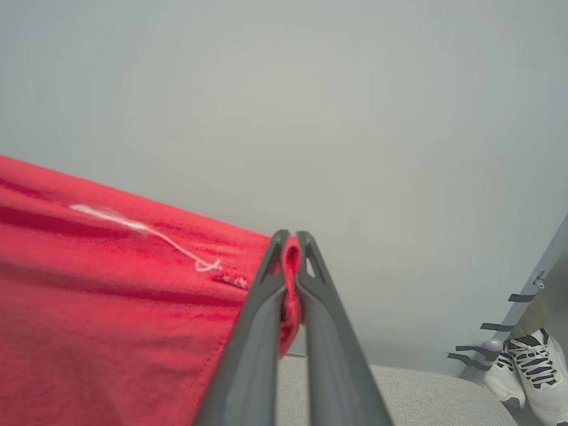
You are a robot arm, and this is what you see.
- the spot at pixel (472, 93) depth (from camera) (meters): 0.38
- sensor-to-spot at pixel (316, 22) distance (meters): 0.37
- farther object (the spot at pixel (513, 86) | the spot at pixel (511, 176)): spot at pixel (511, 176)
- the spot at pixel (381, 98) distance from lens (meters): 0.40
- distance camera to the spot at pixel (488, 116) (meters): 0.39
